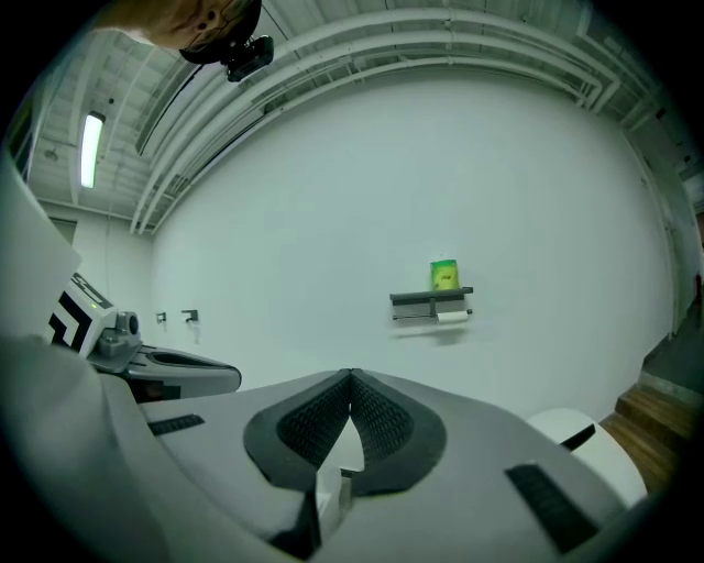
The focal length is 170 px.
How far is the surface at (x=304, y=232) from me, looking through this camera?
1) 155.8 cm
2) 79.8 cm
2
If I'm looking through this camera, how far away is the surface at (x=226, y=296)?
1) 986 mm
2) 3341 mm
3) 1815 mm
1
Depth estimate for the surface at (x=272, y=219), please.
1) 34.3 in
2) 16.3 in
1
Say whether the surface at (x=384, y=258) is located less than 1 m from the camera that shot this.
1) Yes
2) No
1
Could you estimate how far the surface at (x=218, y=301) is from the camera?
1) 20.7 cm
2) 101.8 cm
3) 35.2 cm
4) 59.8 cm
2
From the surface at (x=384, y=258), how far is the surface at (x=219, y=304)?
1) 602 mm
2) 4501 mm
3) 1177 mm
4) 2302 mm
3
